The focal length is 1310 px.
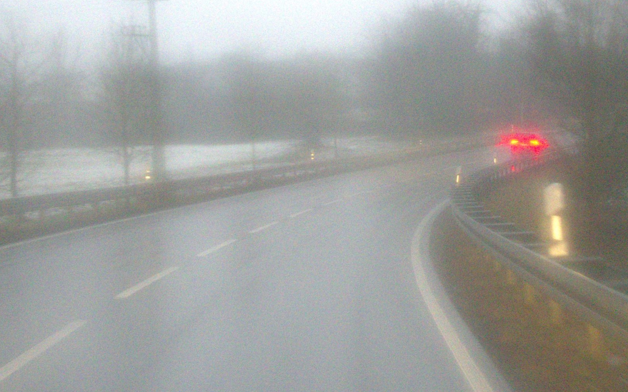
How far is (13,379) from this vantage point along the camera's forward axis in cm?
889

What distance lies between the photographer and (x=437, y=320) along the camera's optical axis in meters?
13.0

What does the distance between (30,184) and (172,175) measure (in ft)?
13.3

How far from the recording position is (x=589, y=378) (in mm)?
9677

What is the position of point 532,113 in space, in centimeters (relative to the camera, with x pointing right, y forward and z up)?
(167, 1002, 63)

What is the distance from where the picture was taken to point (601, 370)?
1010 centimetres

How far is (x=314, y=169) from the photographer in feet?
192

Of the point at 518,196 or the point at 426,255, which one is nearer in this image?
the point at 518,196

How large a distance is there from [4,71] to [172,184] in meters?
5.82

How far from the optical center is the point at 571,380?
9608 millimetres

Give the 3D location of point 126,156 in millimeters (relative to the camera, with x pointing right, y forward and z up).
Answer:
(-7144, 50008, 1477)

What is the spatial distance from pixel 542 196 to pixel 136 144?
4075 centimetres

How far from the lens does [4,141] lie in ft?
117

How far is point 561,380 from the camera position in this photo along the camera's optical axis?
9504 millimetres

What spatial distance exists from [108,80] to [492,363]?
4115 centimetres

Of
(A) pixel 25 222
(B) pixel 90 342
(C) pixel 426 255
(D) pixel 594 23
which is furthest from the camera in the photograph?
(D) pixel 594 23

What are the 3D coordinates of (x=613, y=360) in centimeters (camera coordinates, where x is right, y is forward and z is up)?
(241, 1061, -132)

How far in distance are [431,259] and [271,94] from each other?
44182 mm

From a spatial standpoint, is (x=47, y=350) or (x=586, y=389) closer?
(x=586, y=389)

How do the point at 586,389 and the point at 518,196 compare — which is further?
the point at 518,196

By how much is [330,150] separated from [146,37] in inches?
476

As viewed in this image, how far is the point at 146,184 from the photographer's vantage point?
34971 mm

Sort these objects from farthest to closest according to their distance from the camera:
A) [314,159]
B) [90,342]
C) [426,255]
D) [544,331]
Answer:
[314,159] > [426,255] > [544,331] > [90,342]
